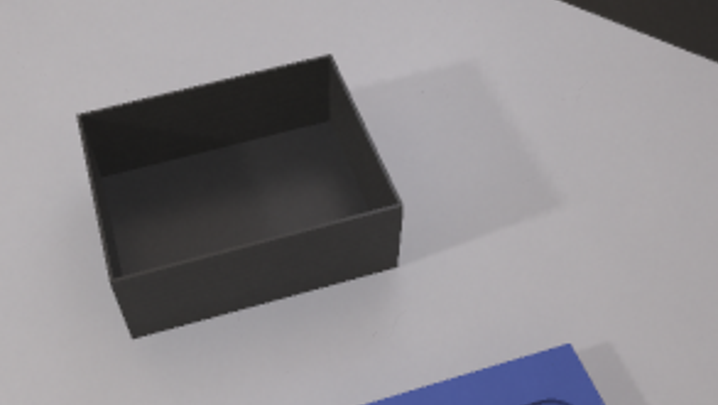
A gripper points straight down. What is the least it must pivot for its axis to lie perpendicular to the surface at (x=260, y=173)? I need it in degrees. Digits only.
0
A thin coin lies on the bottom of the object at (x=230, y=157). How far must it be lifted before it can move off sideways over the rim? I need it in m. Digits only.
0.044
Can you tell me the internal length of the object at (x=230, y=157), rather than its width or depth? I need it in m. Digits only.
0.122
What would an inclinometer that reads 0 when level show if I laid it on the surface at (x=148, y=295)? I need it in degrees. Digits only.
90
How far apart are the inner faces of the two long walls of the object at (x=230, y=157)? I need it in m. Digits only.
0.095
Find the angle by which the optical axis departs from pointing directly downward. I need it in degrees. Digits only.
39
